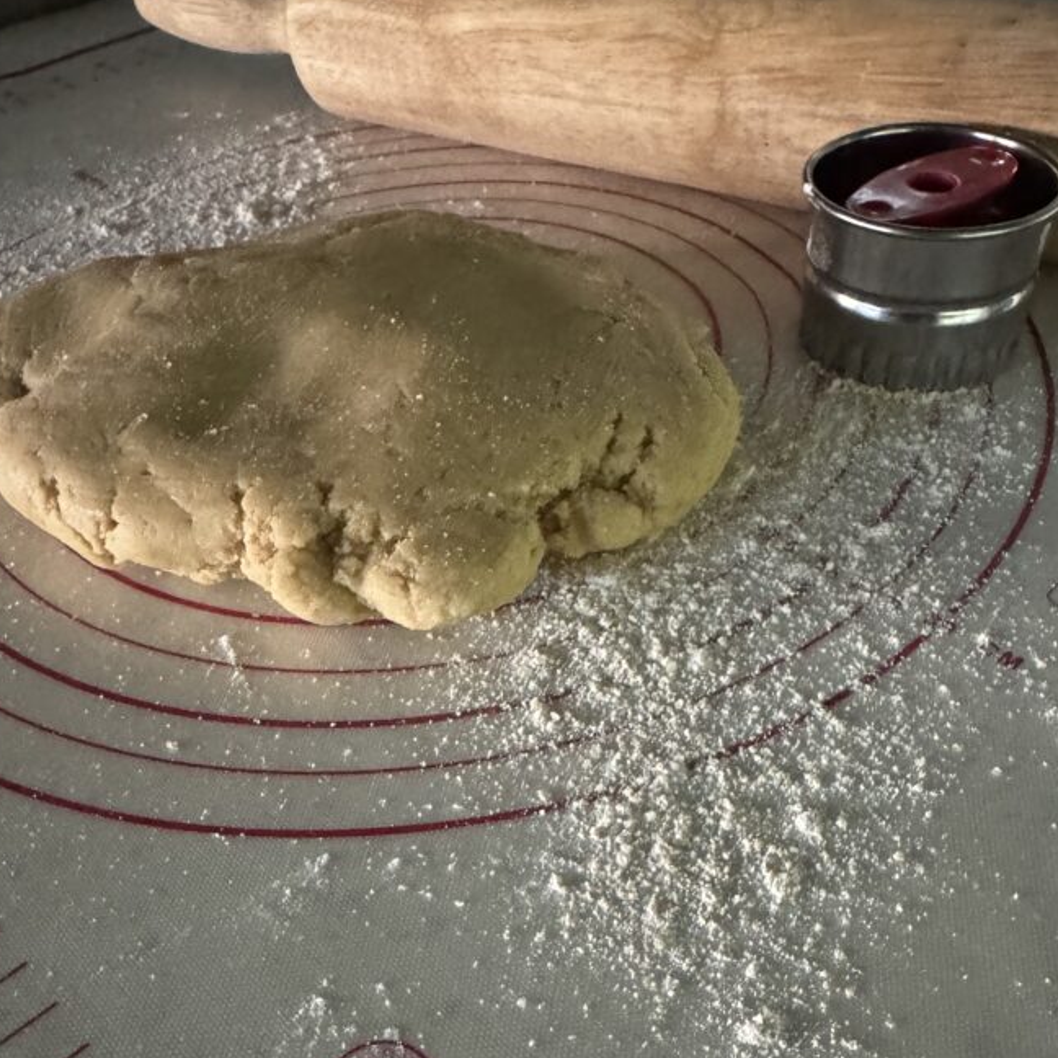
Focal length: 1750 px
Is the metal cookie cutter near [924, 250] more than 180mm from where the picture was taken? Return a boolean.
True
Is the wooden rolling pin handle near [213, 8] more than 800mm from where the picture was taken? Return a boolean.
False
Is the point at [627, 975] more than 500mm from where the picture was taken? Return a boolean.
False
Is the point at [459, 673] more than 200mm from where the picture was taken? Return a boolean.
True
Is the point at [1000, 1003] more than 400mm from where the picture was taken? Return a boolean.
False
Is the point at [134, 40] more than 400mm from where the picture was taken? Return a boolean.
True
